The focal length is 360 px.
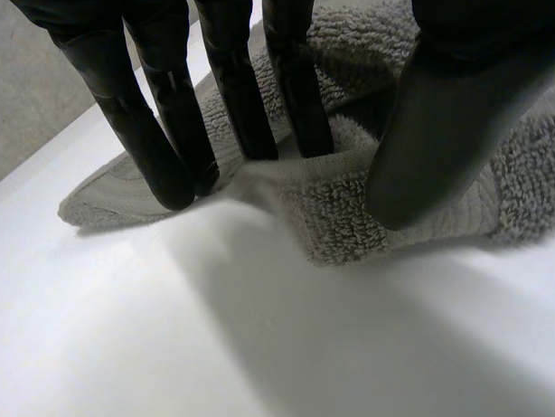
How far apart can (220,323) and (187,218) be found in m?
0.087

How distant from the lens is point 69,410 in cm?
17.8

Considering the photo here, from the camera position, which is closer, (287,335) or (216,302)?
(287,335)

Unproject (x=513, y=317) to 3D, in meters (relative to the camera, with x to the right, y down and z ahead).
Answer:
(0.089, 0.041, 0.132)

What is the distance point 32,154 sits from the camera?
0.638 meters

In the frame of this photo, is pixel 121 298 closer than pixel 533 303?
No

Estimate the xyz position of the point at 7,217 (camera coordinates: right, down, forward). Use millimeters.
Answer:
(-344, 12, 449)

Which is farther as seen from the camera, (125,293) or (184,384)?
(125,293)

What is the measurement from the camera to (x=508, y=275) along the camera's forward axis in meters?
0.141

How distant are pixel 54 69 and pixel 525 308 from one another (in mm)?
736

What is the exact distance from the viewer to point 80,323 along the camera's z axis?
0.713ft

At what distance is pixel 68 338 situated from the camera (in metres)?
0.214

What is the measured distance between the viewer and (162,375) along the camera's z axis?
0.168 metres

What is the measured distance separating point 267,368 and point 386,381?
49mm

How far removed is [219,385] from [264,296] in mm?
44

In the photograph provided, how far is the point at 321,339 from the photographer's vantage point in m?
0.150

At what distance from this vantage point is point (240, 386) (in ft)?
0.492

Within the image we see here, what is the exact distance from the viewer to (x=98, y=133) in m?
0.501

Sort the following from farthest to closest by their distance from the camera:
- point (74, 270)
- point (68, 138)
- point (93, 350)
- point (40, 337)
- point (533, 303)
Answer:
point (68, 138)
point (74, 270)
point (40, 337)
point (93, 350)
point (533, 303)

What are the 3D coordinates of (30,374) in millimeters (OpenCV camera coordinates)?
(-147, 98, 208)

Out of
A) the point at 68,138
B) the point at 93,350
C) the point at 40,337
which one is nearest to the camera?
the point at 93,350

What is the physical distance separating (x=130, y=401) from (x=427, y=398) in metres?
0.132

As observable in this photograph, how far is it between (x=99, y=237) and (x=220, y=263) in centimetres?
13.3
